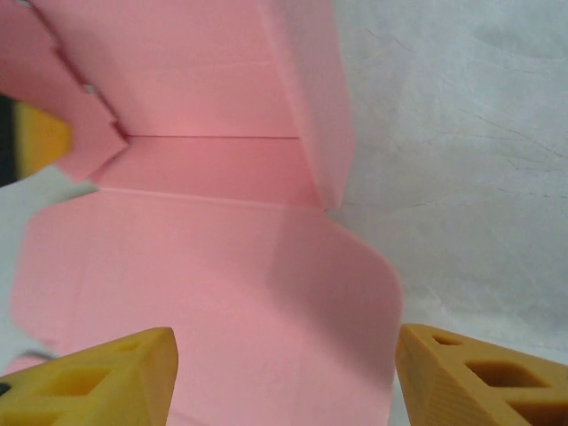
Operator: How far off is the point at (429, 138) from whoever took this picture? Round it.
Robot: Looks like 19 cm.
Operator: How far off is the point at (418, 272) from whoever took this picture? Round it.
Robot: Looks like 18 cm.
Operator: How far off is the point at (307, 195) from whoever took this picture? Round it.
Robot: Looks like 18 cm.
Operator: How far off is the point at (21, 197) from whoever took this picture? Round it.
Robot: Looks like 23 cm.
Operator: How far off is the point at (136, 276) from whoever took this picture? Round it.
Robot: Looks like 20 cm.
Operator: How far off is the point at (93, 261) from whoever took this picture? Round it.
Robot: Looks like 21 cm.
